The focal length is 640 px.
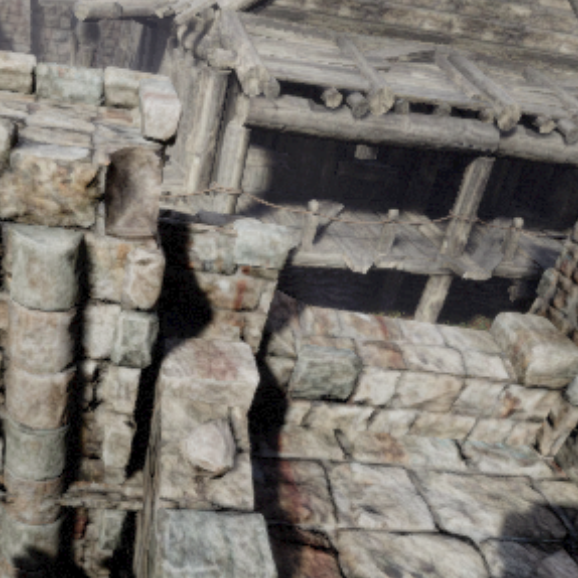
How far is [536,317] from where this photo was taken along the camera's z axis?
780 centimetres

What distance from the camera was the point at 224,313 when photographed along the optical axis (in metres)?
5.76

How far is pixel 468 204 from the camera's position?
12967 millimetres

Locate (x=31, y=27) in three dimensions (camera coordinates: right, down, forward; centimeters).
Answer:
(-1065, -1053, 2709)

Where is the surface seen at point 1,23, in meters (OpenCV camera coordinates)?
(-11.51, -10.39, 26.08)

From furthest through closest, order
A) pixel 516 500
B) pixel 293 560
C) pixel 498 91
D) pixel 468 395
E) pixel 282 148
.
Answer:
pixel 282 148, pixel 498 91, pixel 468 395, pixel 516 500, pixel 293 560

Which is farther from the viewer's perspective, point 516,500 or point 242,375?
point 516,500

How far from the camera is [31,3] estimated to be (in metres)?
26.7

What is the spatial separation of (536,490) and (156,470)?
4.16 m

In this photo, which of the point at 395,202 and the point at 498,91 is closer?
the point at 498,91

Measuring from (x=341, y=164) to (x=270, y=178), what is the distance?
1448 mm

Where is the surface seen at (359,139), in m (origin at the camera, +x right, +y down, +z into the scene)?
(1.06, -2.39, 11.94)

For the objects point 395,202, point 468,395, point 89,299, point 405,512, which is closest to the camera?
point 89,299

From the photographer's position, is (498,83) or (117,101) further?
(498,83)

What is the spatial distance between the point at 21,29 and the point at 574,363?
2622cm

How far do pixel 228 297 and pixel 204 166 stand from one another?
778cm

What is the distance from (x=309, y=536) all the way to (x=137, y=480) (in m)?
1.57

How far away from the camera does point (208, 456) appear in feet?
14.8

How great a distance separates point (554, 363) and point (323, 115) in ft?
19.9

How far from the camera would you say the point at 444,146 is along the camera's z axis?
40.6ft

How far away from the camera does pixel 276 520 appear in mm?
5420

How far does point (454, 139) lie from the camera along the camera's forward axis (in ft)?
40.6

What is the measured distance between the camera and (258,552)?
13.2ft
